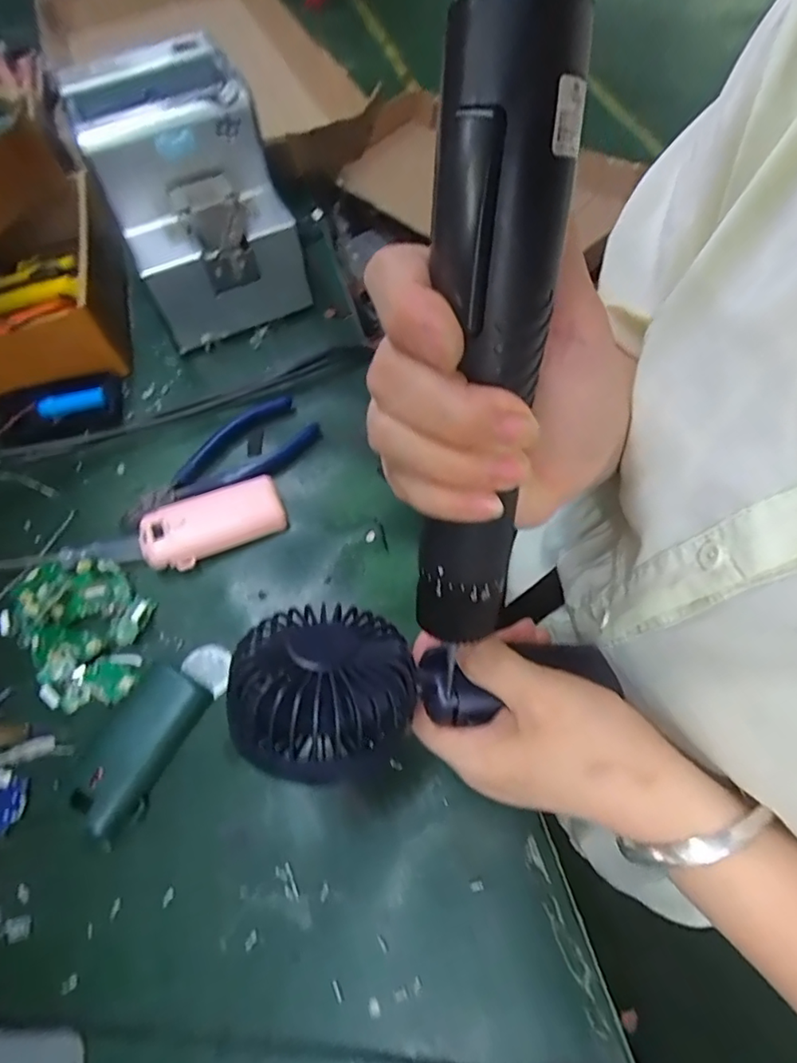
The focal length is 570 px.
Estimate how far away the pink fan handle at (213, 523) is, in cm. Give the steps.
Endpoints: (141, 553), (280, 496)
Real span: about 10.3 cm
Apparent span = sqrt((280 - 141)^2 + (553 - 496)^2) = 150 px
Distance from the camera = focal length * real span / apparent span = 570 * 10.3 / 150 = 39.1 cm
